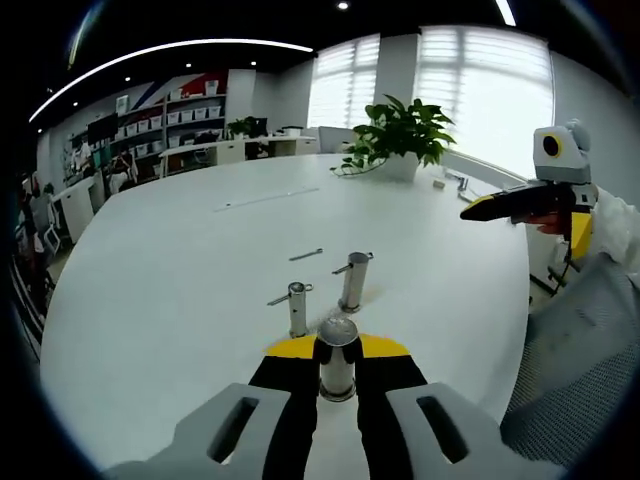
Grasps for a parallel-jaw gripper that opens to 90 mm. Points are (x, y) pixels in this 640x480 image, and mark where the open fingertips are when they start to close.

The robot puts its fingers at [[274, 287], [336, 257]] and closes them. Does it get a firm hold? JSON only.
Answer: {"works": false, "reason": "misses"}

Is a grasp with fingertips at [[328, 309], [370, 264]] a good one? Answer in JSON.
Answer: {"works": true}

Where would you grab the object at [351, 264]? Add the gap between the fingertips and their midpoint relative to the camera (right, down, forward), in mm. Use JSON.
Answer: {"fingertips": [[331, 281], [376, 285]], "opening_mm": 46, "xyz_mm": [21, 39, 209]}

